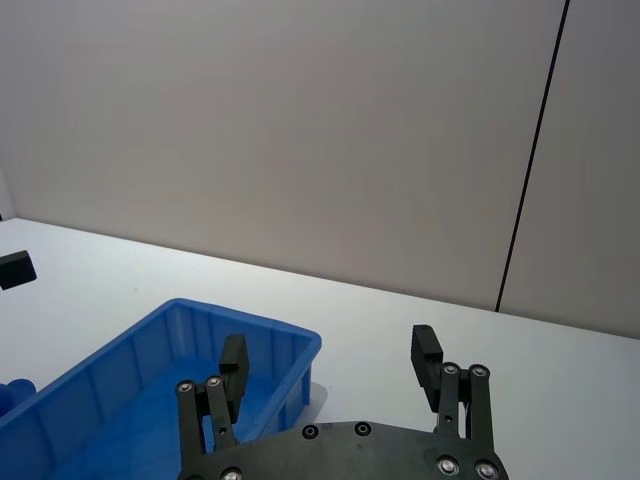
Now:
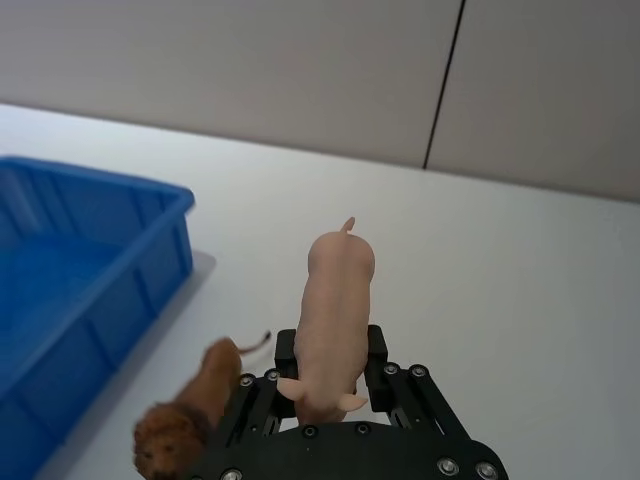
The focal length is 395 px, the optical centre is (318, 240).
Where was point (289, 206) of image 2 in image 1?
[381, 343]
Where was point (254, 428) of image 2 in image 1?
on the gripper
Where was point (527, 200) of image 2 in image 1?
[599, 346]
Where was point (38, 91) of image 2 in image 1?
[172, 233]
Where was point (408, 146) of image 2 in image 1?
[480, 291]
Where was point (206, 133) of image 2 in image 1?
[302, 271]
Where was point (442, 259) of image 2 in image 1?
[525, 402]
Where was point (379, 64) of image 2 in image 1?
[455, 226]
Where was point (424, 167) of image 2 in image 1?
[496, 310]
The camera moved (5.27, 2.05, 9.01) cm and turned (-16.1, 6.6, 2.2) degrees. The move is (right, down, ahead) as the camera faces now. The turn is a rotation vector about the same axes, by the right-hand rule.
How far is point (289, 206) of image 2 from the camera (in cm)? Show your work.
Same point in image 1: (381, 343)
Lens distortion: small
Without the rotation = (381, 343) rotated by (16.1, -6.6, -2.2) degrees = (335, 228)
Disparity in x = 335 - 289 = 46 px
Pixels from centre = 335 - 318 = 17 px
Depth = (focal length · move right - pixels from centre · move ahead) / disparity = (395 · 5.27 - 17 · 9.01) / 46 = (2081.65 - 153.17) / 46 = 1928.48 / 46 = 41.9 cm
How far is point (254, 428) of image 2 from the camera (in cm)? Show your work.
Same point in image 1: it moves with the camera, so can't triangulate
Estimated depth ≈ 12.3 cm
